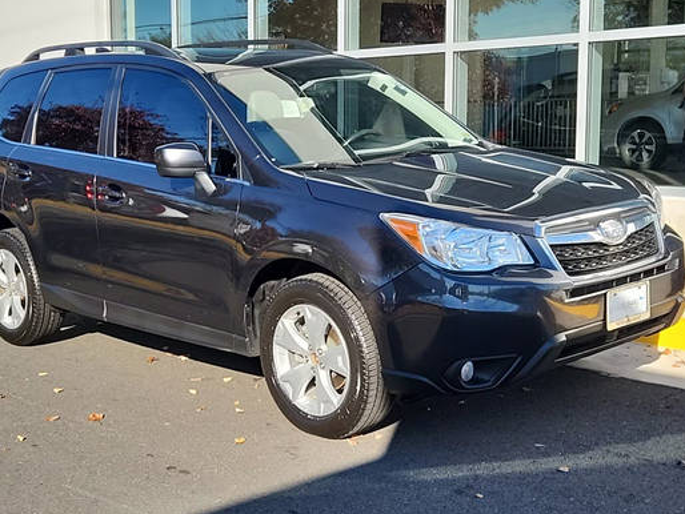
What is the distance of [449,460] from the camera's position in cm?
417

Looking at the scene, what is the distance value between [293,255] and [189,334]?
0.96 m

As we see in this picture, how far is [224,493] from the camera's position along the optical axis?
3873 millimetres

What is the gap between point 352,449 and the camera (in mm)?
4310

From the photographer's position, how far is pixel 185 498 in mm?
3828

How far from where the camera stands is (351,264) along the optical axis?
4.11 metres

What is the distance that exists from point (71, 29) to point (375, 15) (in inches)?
215

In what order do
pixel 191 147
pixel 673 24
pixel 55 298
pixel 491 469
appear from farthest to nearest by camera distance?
1. pixel 673 24
2. pixel 55 298
3. pixel 191 147
4. pixel 491 469

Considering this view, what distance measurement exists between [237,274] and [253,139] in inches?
27.1

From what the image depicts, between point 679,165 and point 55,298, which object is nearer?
point 55,298

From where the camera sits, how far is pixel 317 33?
11622mm

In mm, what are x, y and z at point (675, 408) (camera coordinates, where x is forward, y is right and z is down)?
(4787, 1691, 769)

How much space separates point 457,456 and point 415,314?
2.38ft

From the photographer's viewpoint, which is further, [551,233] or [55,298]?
[55,298]

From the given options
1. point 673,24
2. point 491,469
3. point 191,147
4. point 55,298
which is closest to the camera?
point 491,469

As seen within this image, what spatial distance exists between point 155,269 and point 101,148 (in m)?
0.88

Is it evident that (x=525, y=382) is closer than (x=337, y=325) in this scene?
No

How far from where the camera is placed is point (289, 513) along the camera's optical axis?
12.0 feet

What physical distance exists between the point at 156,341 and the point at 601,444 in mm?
3219

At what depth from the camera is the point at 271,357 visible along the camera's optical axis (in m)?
4.52

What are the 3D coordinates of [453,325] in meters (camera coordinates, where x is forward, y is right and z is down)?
(3.91, 0.46, 0.29)

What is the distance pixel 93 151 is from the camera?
5476 mm

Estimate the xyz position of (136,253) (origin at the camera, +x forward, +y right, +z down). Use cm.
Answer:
(513, -113, -2)
